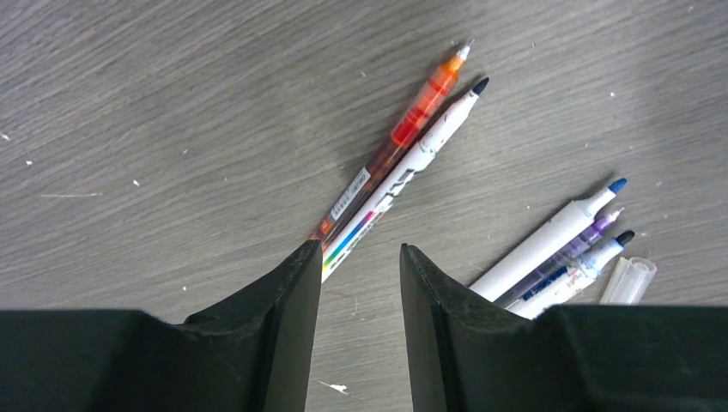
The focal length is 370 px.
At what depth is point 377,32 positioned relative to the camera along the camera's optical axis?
0.138 metres

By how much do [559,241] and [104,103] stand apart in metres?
0.216

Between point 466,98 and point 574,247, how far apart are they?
8.9cm

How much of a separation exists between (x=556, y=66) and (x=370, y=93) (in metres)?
0.071

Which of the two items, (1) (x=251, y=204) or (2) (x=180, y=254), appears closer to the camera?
(1) (x=251, y=204)

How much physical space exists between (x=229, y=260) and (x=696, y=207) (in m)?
0.229

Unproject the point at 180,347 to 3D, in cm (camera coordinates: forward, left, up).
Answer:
(4.3, 2.1, -1.6)

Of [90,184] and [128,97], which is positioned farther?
[90,184]

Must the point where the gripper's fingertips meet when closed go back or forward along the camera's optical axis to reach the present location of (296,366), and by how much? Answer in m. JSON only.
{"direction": "back", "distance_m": 0.053}

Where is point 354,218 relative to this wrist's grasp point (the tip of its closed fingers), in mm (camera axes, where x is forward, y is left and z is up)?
(27, 2, 13)

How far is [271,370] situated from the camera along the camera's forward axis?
0.231 ft

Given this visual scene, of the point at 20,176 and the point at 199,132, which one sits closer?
the point at 199,132

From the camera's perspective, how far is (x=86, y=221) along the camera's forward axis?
204 millimetres

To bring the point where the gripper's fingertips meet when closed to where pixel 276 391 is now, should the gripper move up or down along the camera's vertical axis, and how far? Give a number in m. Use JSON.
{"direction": "down", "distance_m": 0.020}

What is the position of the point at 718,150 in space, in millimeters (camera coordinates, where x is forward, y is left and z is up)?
(148, -143, 23)

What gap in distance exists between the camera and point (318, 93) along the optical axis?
153 mm

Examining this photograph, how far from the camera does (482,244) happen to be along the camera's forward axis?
18.5 cm

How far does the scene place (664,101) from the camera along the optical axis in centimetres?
14.0

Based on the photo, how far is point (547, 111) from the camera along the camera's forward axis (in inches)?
5.78

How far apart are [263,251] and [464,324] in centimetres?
15.4

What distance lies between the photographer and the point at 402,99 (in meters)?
0.151

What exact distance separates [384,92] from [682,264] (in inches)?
6.59

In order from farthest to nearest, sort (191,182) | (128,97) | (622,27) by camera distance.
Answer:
1. (191,182)
2. (128,97)
3. (622,27)

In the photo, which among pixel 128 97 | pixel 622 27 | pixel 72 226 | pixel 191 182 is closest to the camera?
pixel 622 27

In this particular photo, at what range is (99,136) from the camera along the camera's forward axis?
0.174 metres

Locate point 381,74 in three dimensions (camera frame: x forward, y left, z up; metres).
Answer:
(0.146, -0.007, 0.053)

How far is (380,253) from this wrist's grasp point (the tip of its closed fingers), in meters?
0.047
